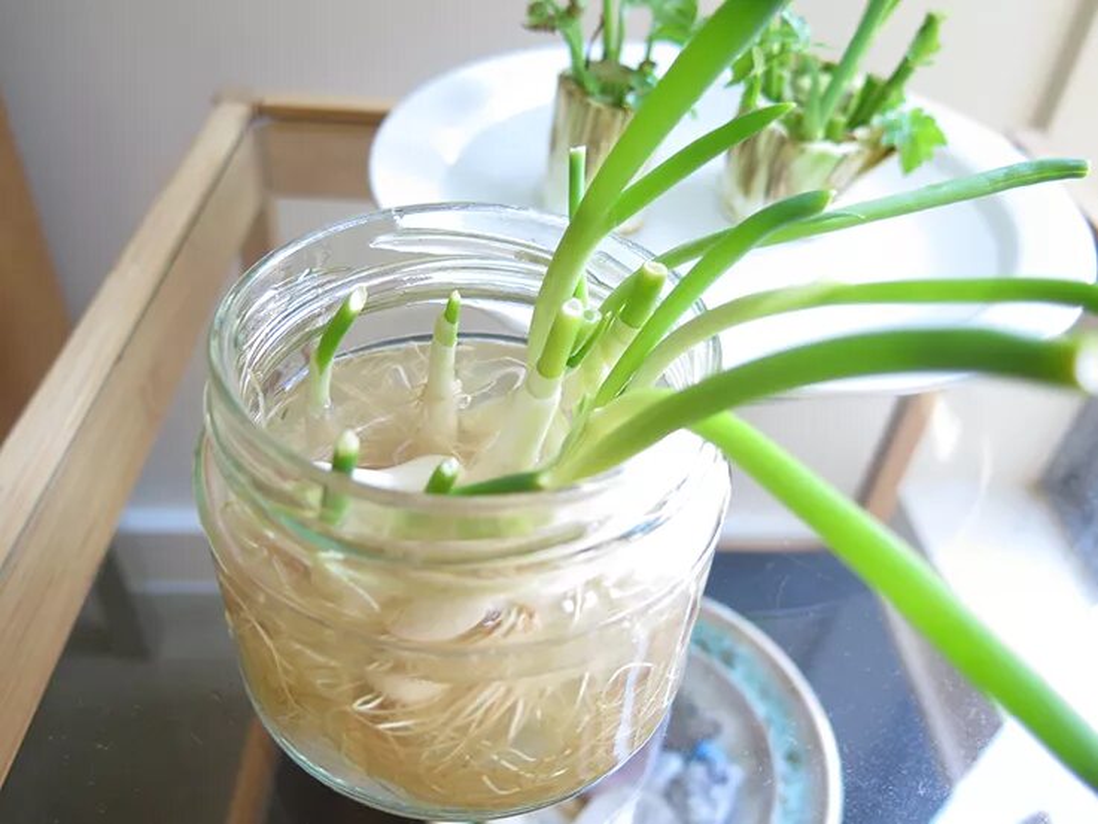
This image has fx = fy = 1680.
(1) 5.8 centimetres of clearance, enough for the glass jar? Reply YES or NO.
Solution: NO
(2) How broad is the green onion stalk @ [443, 380]? Give it in centimetres. Number only.
Solution: 0.6
(3) Measure the jar rim @ [358, 487] for me, longest side. Give it in centimetres. Number only.
Solution: 7.5
(4) distance camera the green onion leaf @ [705, 279]
Give it in centimetres. Number only.
Solution: 26.2
